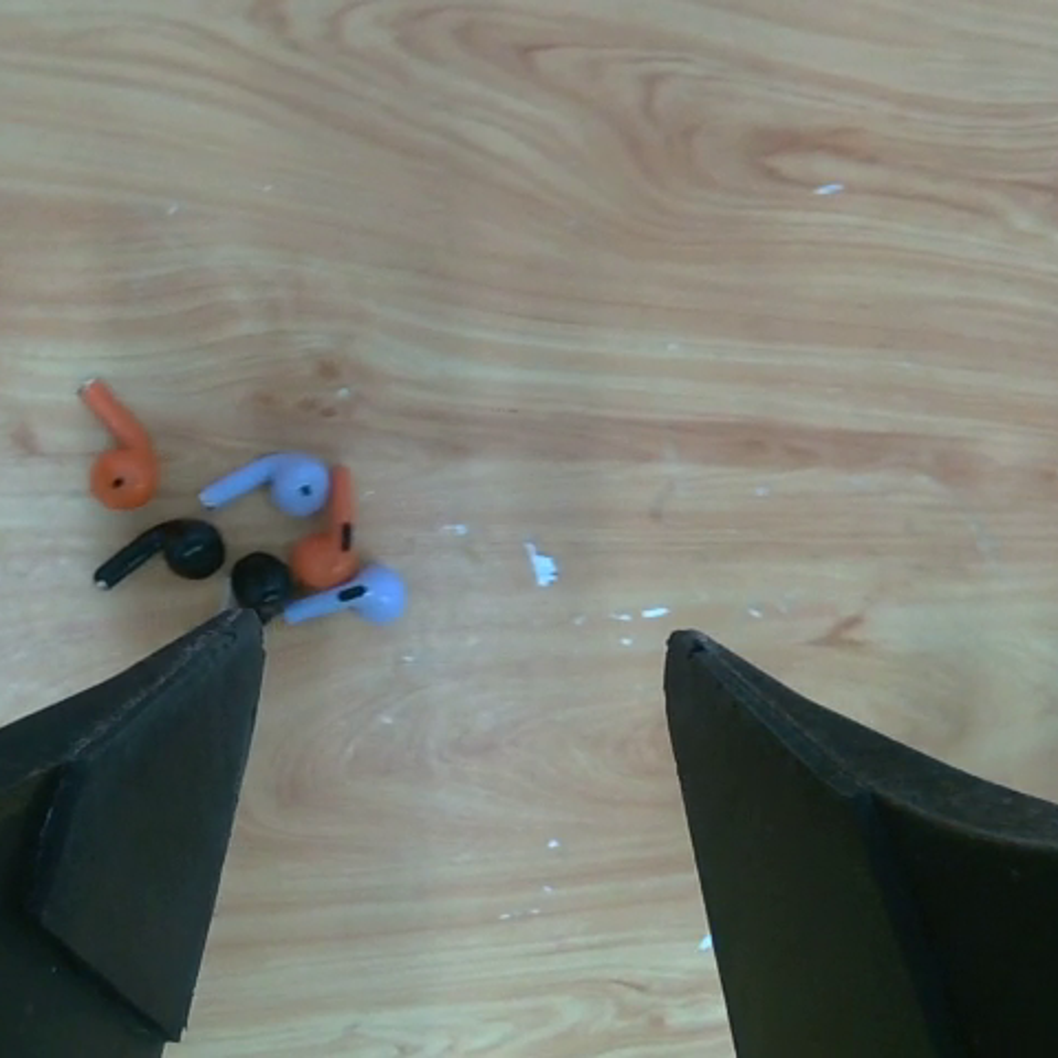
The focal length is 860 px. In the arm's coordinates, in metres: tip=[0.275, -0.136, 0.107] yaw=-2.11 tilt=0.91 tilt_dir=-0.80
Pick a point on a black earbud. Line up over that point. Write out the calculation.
Black earbud: at (190, 545)
Spot straight below the gripper: (357, 601)
Error right in the image ≈ -0.043 m
Error up in the image ≈ 0.014 m
Image right, in the arm's axes = (cos(yaw), sin(yaw)) = (cos(-2.11), sin(-2.11)) = (-0.513, -0.858)
Image up, in the arm's axes = (-sin(yaw), cos(yaw)) = (0.858, -0.513)
Move = error right · image right + error up · image up = -0.043 · (-0.513, -0.858) + 0.014 · (0.858, -0.513) = (0.034, 0.030) m
Goal = tip + move = (0.275, -0.136) + (0.034, 0.030) = (0.309, -0.106) m
Distance to move = √(0.034² + 0.030²) = 0.045 m
Already lined up (within 0.02 m)? 0.045 ≥ 0.02, so no
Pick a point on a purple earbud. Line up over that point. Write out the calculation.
Purple earbud: at (298, 479)
Spot straight below the gripper: (357, 601)
Error right in the image ≈ -0.017 m
Error up in the image ≈ 0.032 m
Image right, in the arm's axes = (cos(yaw), sin(yaw)) = (cos(-2.11), sin(-2.11)) = (-0.513, -0.858)
Image up, in the arm's axes = (-sin(yaw), cos(yaw)) = (0.858, -0.513)
Move = error right · image right + error up · image up = -0.017 · (-0.513, -0.858) + 0.032 · (0.858, -0.513) = (0.036, -0.002) m
Goal = tip + move = (0.275, -0.136) + (0.036, -0.002) = (0.311, -0.138) m
Distance to move = √(0.036² + (-0.002)²) = 0.036 m
Already lined up (within 0.02 m)? 0.036 ≥ 0.02, so no
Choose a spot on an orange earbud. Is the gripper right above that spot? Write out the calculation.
Orange earbud: at (126, 472)
Spot straight below the gripper: (357, 601)
Error right in the image ≈ -0.058 m
Error up in the image ≈ 0.031 m
Image right, in the arm's axes = (cos(yaw), sin(yaw)) = (cos(-2.11), sin(-2.11)) = (-0.513, -0.858)
Image up, in the arm's axes = (-sin(yaw), cos(yaw)) = (0.858, -0.513)
Move = error right · image right + error up · image up = -0.058 · (-0.513, -0.858) + 0.031 · (0.858, -0.513) = (0.056, 0.034) m
Goal = tip + move = (0.275, -0.136) + (0.056, 0.034) = (0.331, -0.102) m
Distance to move = √(0.056² + 0.034²) = 0.066 m
Lined up (within 0.02 m)? 0.066 ≥ 0.02, so no
